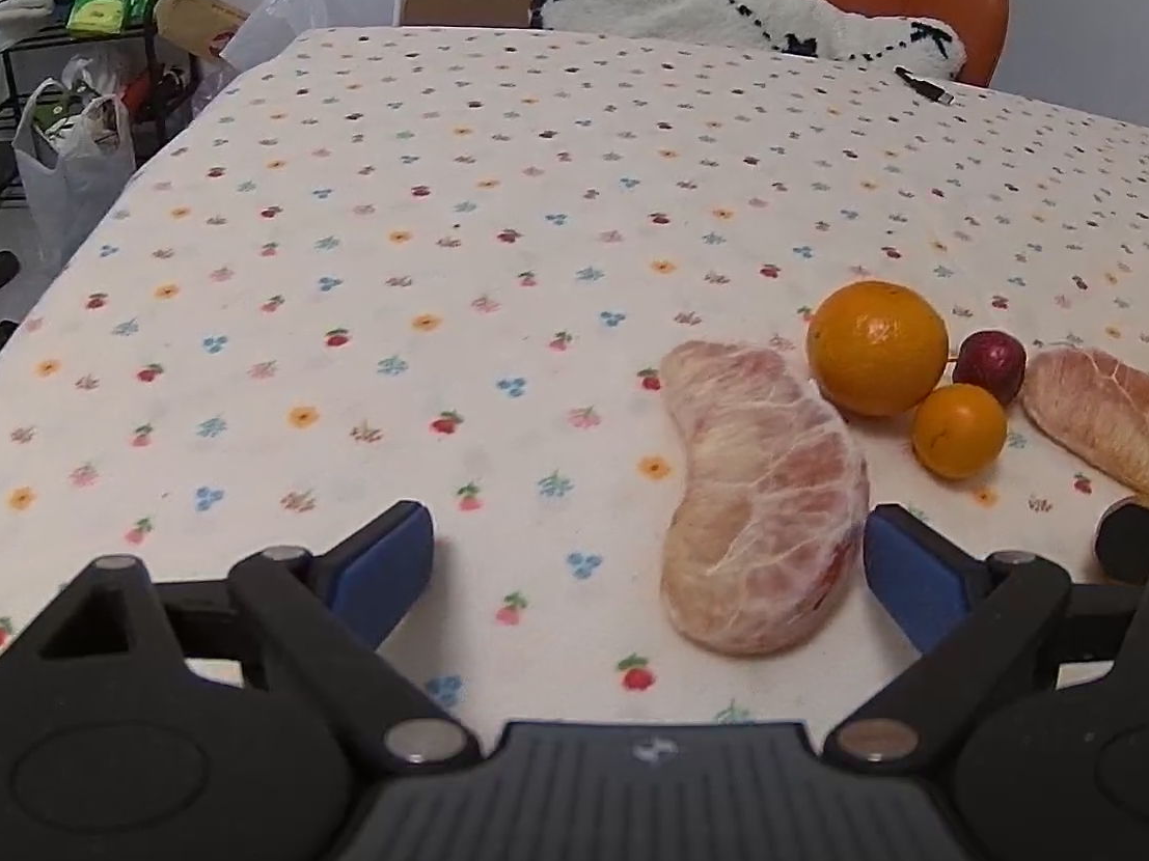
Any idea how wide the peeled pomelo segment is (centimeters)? Approximately 4.1 cm.
